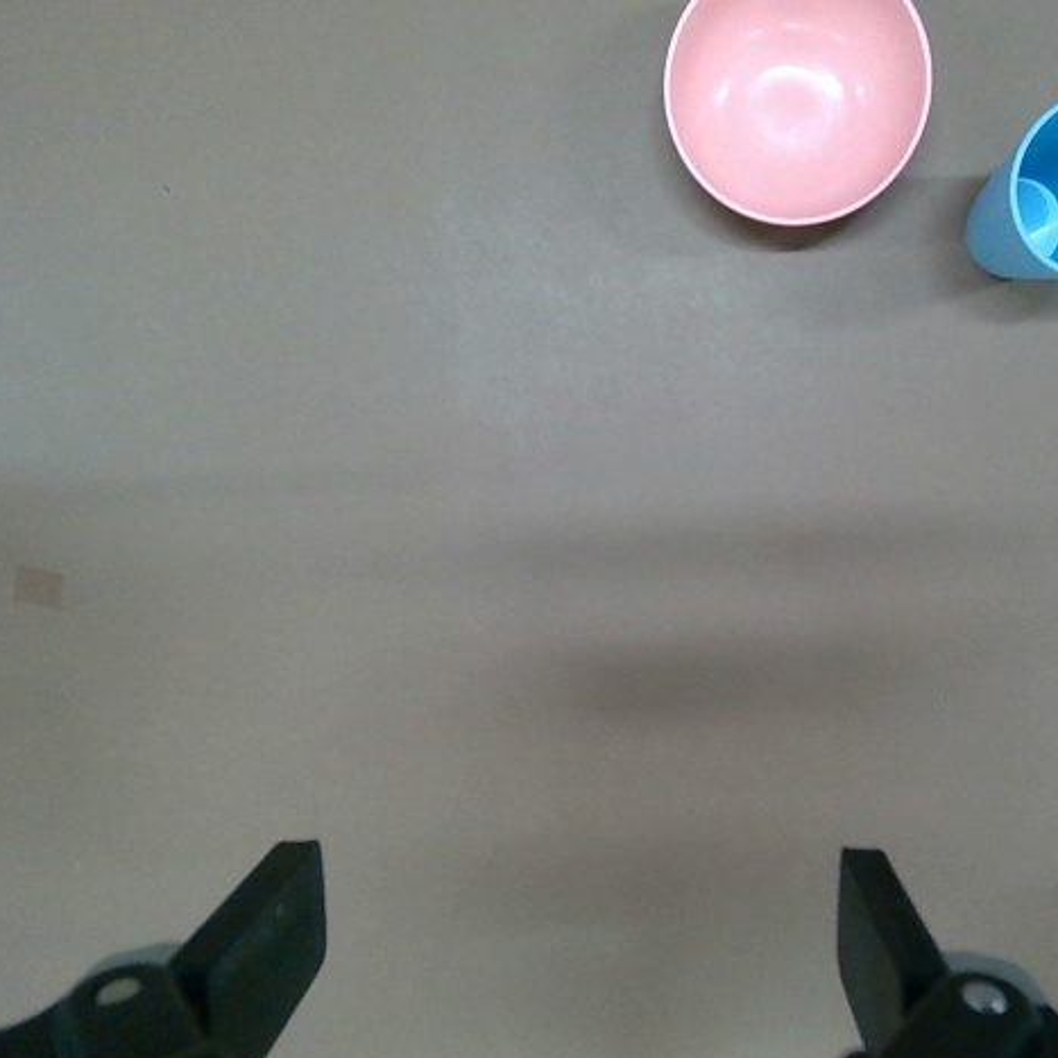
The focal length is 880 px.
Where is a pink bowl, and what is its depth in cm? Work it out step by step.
Location: (794, 96)
Endpoints: (667, 113), (925, 113)
Size in pixels = 925 - 667 = 258 px
True size ≈ 13.2 cm
Depth = focal length · true size / size in pixels = 880 · 13.2 / 258 = 45.0 cm
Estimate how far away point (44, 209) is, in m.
0.512
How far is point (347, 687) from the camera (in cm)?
55.9
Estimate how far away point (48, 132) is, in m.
0.505
